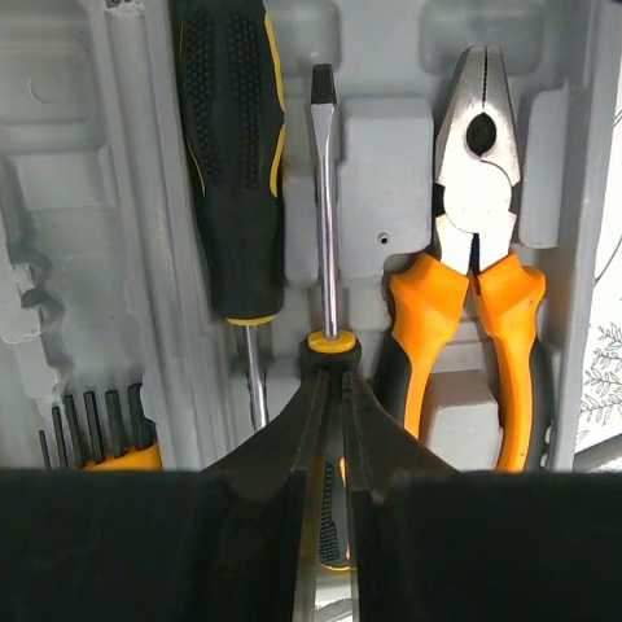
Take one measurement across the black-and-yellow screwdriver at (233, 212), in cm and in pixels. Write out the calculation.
Physical span ≈ 2.3 cm
Edge pixels: (194, 216), (283, 209)
Apparent span = √((283 − 194)² + (216 − 209)²) = 89 px
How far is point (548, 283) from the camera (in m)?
0.16
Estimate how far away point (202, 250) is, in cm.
13.3
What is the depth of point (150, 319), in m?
0.14
